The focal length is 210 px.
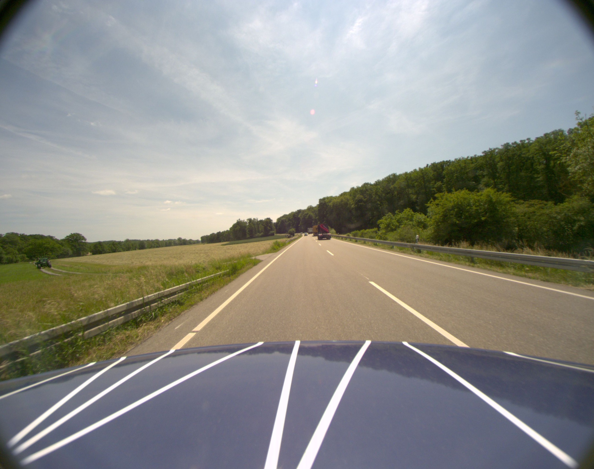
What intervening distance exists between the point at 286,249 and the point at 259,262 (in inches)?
443

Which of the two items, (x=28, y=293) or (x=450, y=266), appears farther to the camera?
(x=28, y=293)

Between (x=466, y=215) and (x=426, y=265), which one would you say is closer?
(x=426, y=265)

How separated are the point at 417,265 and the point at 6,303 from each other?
90.5 feet

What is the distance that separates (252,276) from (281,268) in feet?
6.49

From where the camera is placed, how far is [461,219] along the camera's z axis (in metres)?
19.4

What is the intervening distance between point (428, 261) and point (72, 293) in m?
25.6

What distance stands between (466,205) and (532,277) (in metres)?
16.8

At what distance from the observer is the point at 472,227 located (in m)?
20.0

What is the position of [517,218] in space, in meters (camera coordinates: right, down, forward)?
(19.71, -1.64, 18.74)

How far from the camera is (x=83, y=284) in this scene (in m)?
22.0

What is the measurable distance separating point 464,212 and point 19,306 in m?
36.2

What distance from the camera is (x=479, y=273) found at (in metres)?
7.70

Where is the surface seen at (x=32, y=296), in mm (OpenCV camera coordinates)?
(-21993, 4906, 17246)

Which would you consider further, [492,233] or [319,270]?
[492,233]

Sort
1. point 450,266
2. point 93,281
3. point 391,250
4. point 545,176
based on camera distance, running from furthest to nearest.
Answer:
point 545,176 → point 93,281 → point 391,250 → point 450,266

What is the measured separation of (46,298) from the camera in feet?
53.0

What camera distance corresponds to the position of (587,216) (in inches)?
699

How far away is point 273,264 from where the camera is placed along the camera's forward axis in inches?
468

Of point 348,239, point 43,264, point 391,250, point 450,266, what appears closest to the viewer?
point 450,266

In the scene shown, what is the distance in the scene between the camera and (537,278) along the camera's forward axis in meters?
6.20

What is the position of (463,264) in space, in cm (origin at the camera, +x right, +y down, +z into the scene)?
(703, 119, 885)

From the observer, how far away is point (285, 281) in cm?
754
